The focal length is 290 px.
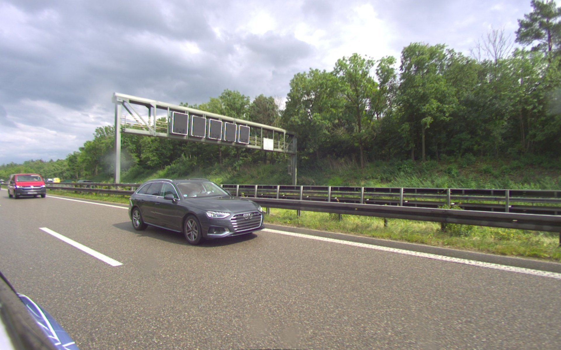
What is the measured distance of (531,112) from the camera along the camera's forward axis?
86.1ft

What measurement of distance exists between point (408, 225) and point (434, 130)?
1325 inches

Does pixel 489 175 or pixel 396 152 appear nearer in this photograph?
pixel 489 175

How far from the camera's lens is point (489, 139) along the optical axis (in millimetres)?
31861

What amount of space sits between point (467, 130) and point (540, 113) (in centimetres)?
674

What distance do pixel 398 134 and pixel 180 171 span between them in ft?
156

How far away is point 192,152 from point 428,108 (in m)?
43.6

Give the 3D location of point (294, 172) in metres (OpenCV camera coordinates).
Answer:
(2.55, -0.18, 39.52)

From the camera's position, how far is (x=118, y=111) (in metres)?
22.5

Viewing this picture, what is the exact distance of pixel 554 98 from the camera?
2601 cm

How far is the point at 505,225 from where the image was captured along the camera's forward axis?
5685 mm

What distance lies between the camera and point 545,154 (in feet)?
87.9

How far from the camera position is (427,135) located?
119 ft

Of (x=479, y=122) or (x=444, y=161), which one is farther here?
(x=444, y=161)

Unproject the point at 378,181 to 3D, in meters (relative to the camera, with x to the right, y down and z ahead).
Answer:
(11.94, 0.85, 33.97)

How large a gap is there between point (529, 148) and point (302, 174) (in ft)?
83.5

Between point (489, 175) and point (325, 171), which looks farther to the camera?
point (325, 171)

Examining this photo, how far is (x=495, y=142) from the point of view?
2941cm

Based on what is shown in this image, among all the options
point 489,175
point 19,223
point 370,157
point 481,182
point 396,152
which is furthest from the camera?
point 370,157

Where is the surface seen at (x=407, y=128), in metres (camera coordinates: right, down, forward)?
(14.84, -5.03, 32.90)

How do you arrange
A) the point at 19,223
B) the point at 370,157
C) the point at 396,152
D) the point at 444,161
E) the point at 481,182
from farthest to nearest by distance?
the point at 370,157, the point at 396,152, the point at 444,161, the point at 481,182, the point at 19,223

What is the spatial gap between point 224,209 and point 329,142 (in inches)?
1372

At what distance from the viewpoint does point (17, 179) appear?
24.5 meters
